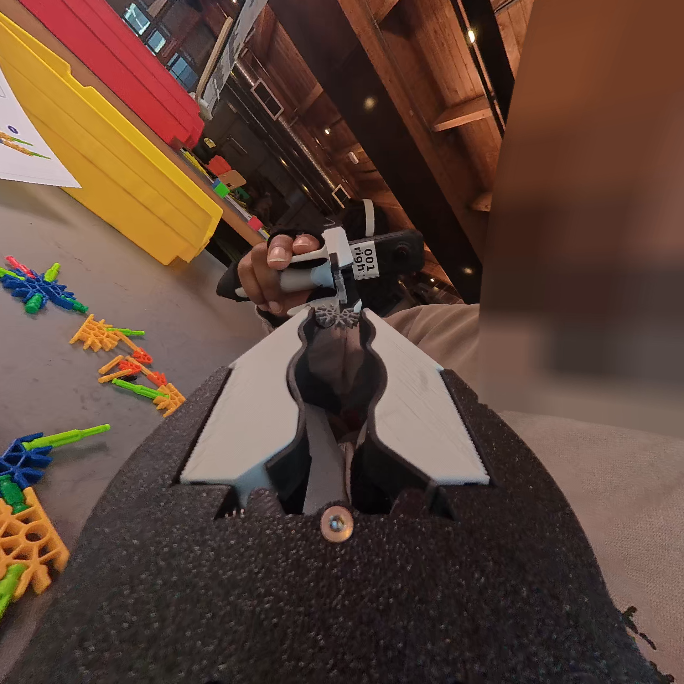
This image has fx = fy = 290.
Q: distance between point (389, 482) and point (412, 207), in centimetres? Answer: 480.4 centimetres.
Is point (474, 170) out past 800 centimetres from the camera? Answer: No.
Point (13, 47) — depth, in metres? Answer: 0.285 metres.
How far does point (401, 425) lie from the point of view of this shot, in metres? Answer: 0.076 metres.
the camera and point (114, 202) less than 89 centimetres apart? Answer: Yes.
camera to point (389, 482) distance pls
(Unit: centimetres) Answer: 7.2 centimetres.
